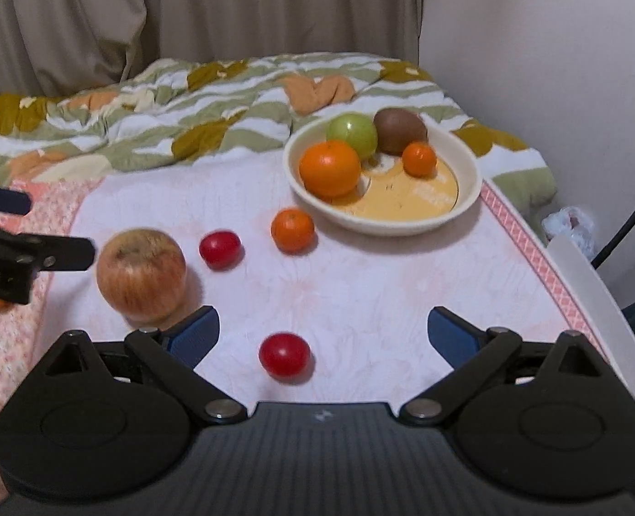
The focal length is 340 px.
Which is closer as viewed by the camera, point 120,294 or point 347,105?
point 120,294

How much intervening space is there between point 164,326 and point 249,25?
1.359 meters

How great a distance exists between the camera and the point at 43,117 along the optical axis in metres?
0.734

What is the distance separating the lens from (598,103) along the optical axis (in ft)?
1.642

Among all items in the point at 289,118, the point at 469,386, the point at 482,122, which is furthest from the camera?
the point at 482,122

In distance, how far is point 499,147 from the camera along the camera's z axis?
537 mm

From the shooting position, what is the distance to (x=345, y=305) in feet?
0.836

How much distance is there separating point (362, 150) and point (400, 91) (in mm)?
695

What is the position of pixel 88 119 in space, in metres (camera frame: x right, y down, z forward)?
(-0.709, -0.409, 0.812)

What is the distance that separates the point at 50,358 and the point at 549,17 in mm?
992

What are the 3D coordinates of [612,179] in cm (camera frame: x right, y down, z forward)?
(65.5, -15.6, 52.8)

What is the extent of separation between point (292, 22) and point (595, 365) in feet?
4.894

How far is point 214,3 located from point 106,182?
112.5 centimetres

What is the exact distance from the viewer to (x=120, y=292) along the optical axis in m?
0.202

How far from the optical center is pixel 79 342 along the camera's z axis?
0.075 meters

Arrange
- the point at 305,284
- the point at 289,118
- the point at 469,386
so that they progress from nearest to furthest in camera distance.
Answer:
the point at 469,386, the point at 305,284, the point at 289,118

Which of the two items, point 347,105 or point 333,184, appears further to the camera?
point 347,105

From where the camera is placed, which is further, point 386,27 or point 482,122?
point 386,27

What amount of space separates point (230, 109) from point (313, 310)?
2.472 feet

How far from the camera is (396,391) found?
0.209 meters

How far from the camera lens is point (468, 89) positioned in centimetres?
98.0

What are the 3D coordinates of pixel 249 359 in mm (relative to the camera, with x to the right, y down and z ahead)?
(-47, 71, 228)

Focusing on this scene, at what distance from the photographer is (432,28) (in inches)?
40.98
